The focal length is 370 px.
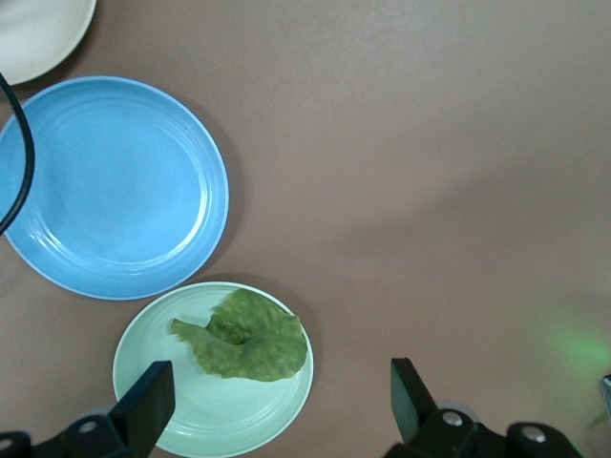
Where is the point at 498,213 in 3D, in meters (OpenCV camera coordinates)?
(0.214, -0.019, 0.412)

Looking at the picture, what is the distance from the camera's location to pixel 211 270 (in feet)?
1.243

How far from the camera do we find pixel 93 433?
0.327 ft

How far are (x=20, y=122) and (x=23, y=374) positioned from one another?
251mm

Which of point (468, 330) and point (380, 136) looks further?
point (468, 330)

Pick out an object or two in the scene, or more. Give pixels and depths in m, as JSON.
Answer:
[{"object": "mint plate", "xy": [201, 420], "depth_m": 0.402}, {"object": "lettuce", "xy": [250, 345], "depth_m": 0.384}]

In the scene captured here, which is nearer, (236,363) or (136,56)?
(136,56)

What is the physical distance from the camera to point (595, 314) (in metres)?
0.460

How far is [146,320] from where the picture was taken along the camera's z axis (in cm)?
35.7

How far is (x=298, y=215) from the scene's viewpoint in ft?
1.246

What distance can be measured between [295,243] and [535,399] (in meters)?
0.380

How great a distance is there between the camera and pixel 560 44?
383mm

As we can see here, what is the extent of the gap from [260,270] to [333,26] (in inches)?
9.84

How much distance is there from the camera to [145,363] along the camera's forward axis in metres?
0.375

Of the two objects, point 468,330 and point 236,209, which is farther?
point 468,330

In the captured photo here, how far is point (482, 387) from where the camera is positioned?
45.8 centimetres

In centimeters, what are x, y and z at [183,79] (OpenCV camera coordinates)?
(-11.4, -13.9, 33.9)

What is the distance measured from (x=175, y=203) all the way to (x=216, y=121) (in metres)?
0.088
